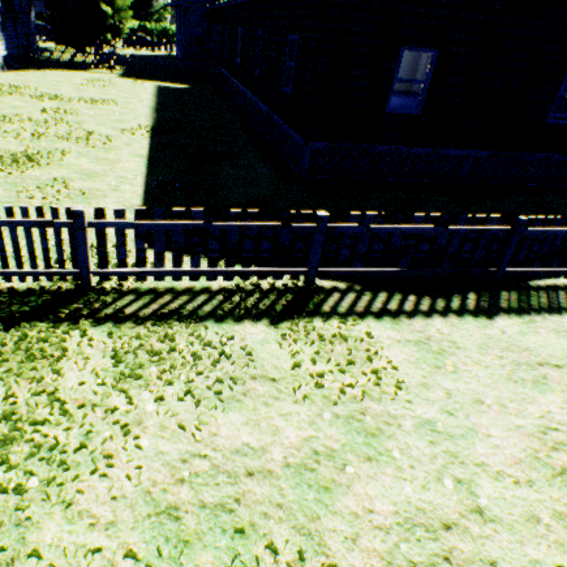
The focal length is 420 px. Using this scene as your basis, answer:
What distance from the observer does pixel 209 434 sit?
433 cm

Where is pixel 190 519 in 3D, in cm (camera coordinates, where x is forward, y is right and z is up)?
(361, -81, -200)

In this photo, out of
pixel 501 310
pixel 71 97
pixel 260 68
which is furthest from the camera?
pixel 71 97

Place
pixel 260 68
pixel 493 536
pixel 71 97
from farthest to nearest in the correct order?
pixel 71 97, pixel 260 68, pixel 493 536

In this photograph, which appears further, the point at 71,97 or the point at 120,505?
the point at 71,97

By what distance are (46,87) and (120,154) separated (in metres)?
12.5

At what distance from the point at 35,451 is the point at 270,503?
2.24 metres

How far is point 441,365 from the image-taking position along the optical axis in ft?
19.3

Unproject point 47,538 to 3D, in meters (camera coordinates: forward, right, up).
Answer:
(3.25, -1.89, -2.03)

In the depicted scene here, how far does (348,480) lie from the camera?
421 cm

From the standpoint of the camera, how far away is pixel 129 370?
4.85 meters

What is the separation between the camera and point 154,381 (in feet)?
15.7

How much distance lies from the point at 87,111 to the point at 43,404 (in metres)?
15.7

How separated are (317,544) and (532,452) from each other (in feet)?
8.79

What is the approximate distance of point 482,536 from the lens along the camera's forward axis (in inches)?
158

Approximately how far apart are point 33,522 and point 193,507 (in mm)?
1312

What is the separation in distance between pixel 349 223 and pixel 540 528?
4197 millimetres

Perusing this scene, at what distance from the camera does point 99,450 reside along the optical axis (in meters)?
3.95

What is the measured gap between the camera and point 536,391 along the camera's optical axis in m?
5.76

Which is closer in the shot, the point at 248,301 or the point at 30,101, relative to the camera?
the point at 248,301

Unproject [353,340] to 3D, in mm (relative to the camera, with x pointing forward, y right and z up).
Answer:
(6032, 939, -778)

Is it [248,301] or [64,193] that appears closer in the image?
[248,301]

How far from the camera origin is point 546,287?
828 centimetres
